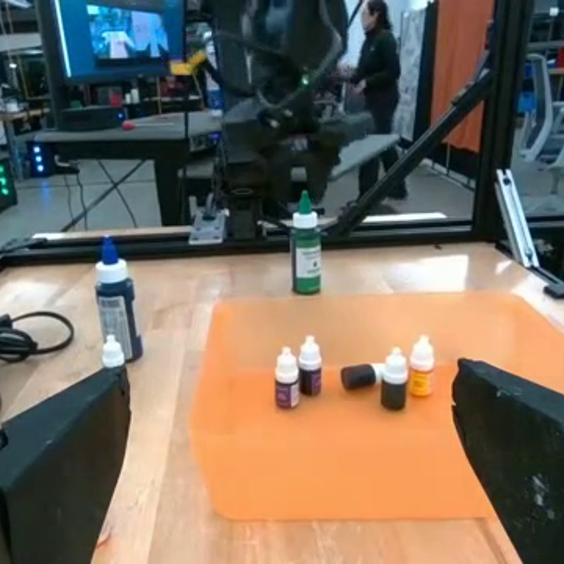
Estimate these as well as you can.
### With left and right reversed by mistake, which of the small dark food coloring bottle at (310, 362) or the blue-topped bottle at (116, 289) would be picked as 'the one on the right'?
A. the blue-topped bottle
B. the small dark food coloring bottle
A

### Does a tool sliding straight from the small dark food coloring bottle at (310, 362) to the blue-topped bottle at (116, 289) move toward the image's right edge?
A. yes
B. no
B

